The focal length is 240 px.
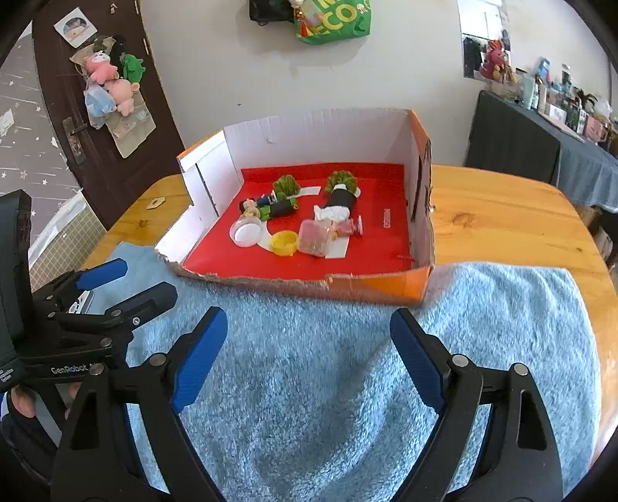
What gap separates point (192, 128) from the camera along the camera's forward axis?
1.318 m

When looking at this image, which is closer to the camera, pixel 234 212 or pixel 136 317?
pixel 136 317

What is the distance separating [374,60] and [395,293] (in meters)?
1.157

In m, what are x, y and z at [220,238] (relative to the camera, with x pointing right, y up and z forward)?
(-0.111, 0.011, 0.293)

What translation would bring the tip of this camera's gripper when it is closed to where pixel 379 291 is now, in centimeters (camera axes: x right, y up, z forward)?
(5.1, 0.4, 3.6)

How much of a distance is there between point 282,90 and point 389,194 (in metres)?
1.093

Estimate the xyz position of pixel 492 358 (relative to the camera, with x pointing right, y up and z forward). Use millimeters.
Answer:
(146, -88, 130)

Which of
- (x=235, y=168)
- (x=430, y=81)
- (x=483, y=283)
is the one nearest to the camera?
(x=483, y=283)

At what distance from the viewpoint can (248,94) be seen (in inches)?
43.16

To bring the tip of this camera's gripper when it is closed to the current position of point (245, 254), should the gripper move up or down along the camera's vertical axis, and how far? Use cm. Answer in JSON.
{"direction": "up", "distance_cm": 2.7}

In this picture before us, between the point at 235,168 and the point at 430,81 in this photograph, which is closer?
the point at 235,168

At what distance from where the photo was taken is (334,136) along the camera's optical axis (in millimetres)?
297

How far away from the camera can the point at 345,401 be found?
13.7 cm

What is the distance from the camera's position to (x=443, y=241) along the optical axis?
233 mm

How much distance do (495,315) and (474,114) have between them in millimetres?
1244

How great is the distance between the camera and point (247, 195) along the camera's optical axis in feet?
1.177

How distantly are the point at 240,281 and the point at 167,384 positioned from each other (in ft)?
0.400

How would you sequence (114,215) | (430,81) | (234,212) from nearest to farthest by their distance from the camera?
(234,212) → (430,81) → (114,215)

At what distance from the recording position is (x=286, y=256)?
0.248 meters

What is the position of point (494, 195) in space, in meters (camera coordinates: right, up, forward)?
(0.280, 0.076, 0.270)

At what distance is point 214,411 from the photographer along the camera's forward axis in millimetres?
146

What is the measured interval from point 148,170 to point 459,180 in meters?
1.519

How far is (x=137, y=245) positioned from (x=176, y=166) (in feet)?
4.413

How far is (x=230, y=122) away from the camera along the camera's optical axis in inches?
49.29

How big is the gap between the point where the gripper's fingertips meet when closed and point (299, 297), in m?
0.081

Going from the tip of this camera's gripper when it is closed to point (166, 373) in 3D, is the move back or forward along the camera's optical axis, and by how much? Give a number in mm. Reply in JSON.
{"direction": "back", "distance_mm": 66}

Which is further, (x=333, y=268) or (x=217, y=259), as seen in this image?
(x=217, y=259)
